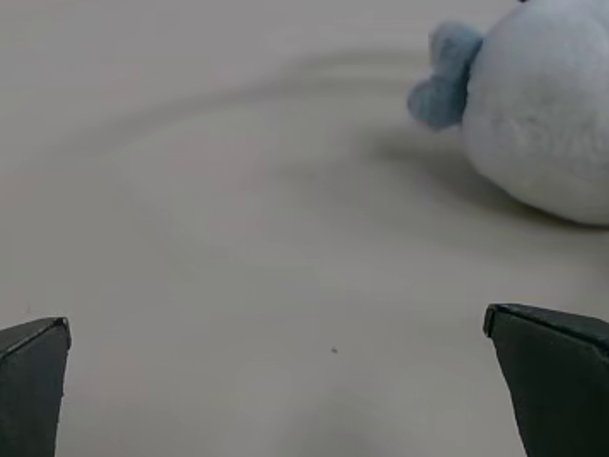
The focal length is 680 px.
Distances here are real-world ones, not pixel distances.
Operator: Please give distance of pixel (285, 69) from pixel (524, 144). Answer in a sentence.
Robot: As the crow flies, pixel (285, 69) to pixel (524, 144) is 12.5 centimeters.
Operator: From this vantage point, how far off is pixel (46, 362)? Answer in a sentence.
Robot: The distance from the camera to pixel (46, 362) is 8.9 centimeters.
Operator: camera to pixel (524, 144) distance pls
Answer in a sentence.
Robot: Pixel (524, 144) is at a depth of 19.8 centimeters.
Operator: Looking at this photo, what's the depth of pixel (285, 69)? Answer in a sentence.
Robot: The picture puts pixel (285, 69) at a depth of 29.2 centimeters.
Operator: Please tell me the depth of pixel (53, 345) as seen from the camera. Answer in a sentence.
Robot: Looking through the camera, pixel (53, 345) is about 9.2 centimeters away.
